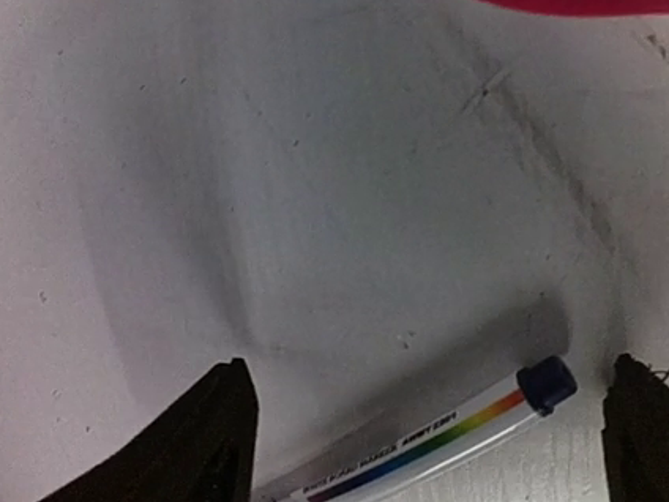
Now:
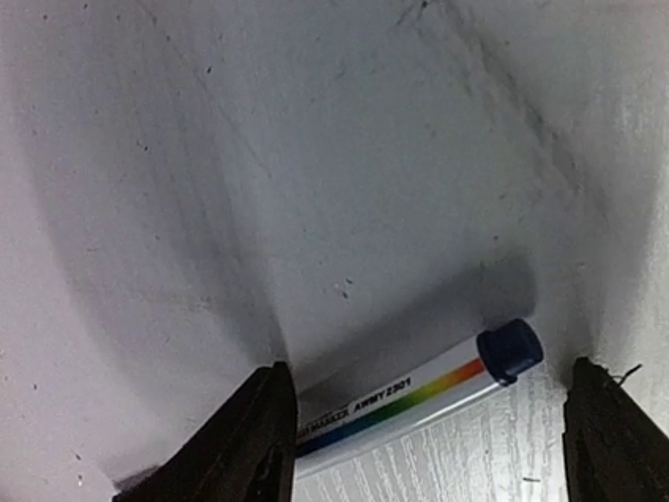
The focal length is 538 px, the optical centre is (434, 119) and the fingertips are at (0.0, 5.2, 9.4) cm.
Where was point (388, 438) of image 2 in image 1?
[434, 470]
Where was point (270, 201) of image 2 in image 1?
[344, 260]
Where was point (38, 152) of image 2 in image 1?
[123, 207]
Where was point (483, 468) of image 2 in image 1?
out of view
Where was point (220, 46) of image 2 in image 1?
[306, 123]
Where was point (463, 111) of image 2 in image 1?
[515, 183]
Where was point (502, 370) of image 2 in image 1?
[540, 400]
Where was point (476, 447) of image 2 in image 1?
[517, 493]
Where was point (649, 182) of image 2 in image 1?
out of view
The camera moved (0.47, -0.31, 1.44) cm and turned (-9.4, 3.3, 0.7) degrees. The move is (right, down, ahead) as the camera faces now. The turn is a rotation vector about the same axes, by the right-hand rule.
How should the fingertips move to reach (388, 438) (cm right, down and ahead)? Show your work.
In image 1: (434, 470)
Lens distortion: too large to triangulate
Depth ≈ 9.0 cm
Right of the camera ≈ -0.9 cm
Down from the camera ≈ 6.0 cm
Offset = (right, down, depth) - fingertips = (-0.9, 6.0, 9.0) - (0.0, 5.2, 9.4) = (-0.9, 0.8, -0.4) cm
If I closed now, would that point be between the fingertips? yes
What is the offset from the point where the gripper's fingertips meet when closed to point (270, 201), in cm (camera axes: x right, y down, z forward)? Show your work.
In image 1: (344, 260)
Lens distortion: small
Without the rotation = (344, 260) rotated by (9.4, -3.3, -0.7) degrees = (316, 171)
Parallax in x = 316 - 270 = 46 px
Pixels from centre = 316 - 434 = -118 px
Depth = (focal length × move right - pixels from centre × move ahead) / parallax = (538 × 0.47 - (-118) × 1.44) / 46 = (252.86 - (-169.92)) / 46 = 422.78 / 46 = 9.2 cm
Right of the camera = (x - centre x) × depth / focal length = (270 - 434) × 9.2 / 538 = -2.8 cm
Down from the camera = (y - centre y) × depth / focal length = (201 - 119) × 9.2 / 538 = 1.4 cm
Offset = (right, down, depth) - fingertips = (-2.8, 1.4, 9.2) - (0.0, 5.2, 9.4) = (-2.8, -3.8, -0.2) cm
If I closed now, would that point be between the fingertips? no
